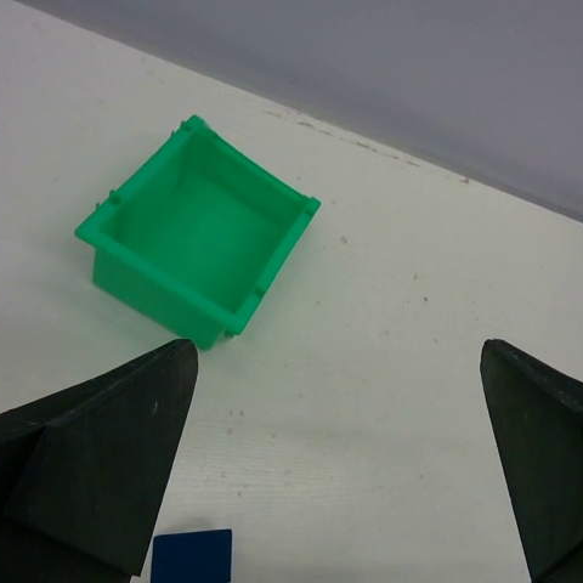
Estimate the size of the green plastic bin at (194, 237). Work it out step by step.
True size ≈ 16.3 cm
Edge pixels: (137, 310), (246, 156)
Size in the image = √((246 − 137)² + (310 − 156)²) = 189 px
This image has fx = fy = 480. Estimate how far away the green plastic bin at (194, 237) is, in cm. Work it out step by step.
Distance = focal length × true size ÷ size in the image = 480 × 16.3 ÷ 189 = 41.4 cm
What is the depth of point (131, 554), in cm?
10.7
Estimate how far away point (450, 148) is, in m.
0.66
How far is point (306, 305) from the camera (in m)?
0.44
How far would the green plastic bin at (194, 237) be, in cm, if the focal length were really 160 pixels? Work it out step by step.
Distance = focal length × true size ÷ size in the image = 160 × 16.3 ÷ 189 = 13.8 cm
